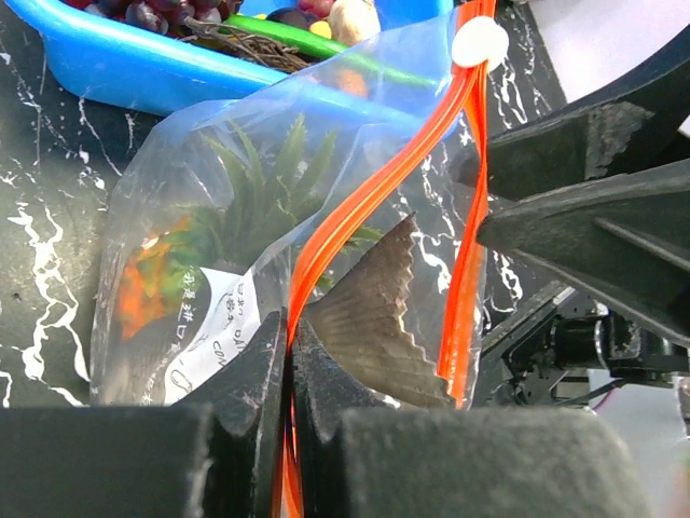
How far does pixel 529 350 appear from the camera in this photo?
566 millimetres

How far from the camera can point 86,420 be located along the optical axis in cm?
3.2

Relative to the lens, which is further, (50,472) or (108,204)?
(108,204)

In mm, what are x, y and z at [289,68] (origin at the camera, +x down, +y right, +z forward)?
(-135, -40, 329)

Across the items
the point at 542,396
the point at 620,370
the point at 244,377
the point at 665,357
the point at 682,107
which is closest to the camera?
the point at 244,377

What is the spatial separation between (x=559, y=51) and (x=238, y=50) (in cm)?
60.0

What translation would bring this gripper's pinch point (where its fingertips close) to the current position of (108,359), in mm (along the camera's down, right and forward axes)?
(45, -135, 138)

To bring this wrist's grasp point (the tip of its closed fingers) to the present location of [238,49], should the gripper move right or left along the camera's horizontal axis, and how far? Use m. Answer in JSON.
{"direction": "left", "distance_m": 0.050}

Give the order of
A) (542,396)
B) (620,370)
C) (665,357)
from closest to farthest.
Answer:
(665,357)
(620,370)
(542,396)

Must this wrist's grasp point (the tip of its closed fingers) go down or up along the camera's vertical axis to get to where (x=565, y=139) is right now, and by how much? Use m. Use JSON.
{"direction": "up", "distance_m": 0.069}

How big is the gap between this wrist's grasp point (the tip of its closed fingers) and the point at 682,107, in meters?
0.17

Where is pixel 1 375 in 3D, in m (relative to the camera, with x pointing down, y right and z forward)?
(0.073, -0.215, 0.267)

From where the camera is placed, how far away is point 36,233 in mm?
291

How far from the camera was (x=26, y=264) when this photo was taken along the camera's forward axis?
0.28m

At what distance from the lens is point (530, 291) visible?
23.52 inches

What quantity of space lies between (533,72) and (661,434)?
0.55 m

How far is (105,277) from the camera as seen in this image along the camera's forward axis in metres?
0.30

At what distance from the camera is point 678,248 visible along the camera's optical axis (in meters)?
0.16

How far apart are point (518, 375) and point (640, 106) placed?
1.356 ft

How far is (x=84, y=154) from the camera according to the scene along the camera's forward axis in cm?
31.6

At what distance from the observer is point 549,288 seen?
0.62m

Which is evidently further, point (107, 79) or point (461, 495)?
point (107, 79)

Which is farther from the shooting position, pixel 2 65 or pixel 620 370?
pixel 620 370

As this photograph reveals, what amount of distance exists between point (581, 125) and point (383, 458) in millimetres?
200

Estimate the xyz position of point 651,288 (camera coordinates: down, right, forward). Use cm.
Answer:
(1.0, 10.5, 17.1)

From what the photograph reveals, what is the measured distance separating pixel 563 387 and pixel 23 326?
1.893ft

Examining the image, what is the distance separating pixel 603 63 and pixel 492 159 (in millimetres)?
636
